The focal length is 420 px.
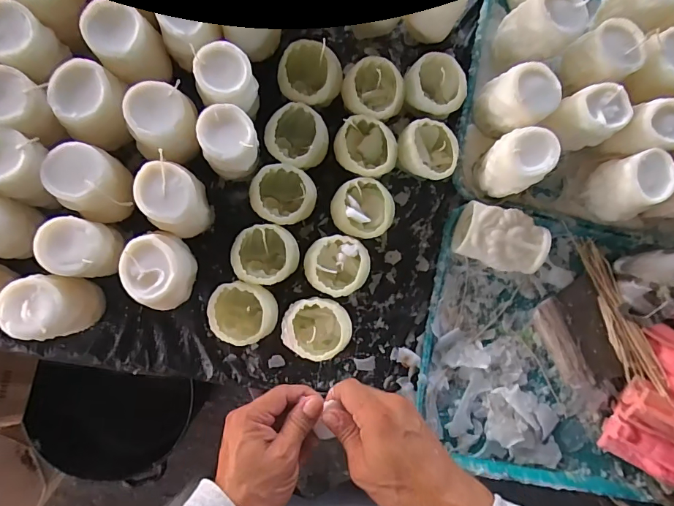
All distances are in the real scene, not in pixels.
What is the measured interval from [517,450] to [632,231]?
1.105 ft

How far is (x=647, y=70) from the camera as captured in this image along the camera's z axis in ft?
1.690

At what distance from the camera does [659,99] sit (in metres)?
0.494

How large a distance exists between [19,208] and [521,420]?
2.117ft

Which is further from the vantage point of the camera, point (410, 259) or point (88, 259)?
point (410, 259)

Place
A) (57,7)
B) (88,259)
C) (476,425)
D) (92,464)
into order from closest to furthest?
(88,259) < (57,7) < (476,425) < (92,464)

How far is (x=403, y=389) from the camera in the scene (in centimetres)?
54.2

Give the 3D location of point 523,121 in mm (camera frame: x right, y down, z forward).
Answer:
(220, -156, 497)

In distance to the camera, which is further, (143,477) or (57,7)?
(143,477)

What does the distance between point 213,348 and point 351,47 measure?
433 mm

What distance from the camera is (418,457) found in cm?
33.7

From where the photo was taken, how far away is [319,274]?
497 mm

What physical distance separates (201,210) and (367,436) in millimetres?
289

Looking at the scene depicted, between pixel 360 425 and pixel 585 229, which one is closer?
pixel 360 425

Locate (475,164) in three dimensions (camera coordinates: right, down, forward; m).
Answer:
(0.188, -0.119, 0.568)

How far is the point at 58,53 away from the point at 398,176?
1.386 feet

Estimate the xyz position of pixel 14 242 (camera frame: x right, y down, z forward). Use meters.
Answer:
(-0.335, -0.011, 0.435)

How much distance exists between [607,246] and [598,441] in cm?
26.2

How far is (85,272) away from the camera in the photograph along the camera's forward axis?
0.421 meters

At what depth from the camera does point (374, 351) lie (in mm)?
546

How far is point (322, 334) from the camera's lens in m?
0.495

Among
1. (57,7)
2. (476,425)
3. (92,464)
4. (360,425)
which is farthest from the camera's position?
(92,464)

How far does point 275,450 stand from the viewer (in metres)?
0.346
